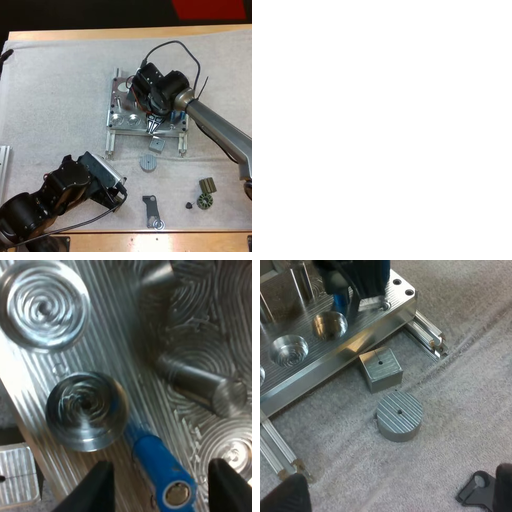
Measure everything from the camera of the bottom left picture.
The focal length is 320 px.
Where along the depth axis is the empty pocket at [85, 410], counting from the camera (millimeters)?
Approximately 165 millimeters
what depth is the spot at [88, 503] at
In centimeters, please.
Approximately 8.2 centimeters
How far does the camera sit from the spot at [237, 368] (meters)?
Approximately 0.172 meters
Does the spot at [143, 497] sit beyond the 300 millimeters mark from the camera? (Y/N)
N
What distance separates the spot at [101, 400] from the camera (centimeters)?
Approximately 16.4 centimeters
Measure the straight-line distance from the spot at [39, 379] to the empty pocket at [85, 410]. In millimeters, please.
Approximately 27 millimeters
